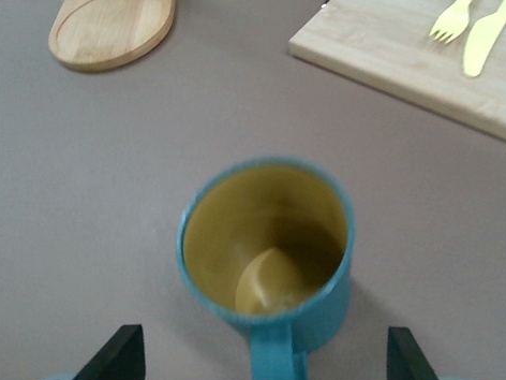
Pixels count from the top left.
The TCP must translate sideways to align with the handle @ (277, 371), by 4mm right.
The vertical component of the cup @ (266, 244)'s offset from the gripper axis, in the wrist image, is 22mm up.
The remaining forward travel before the fingers are even with the cup @ (266, 244) is 100mm.
In the camera picture, the jaws need to travel toward the handle @ (277, 371) by going down.
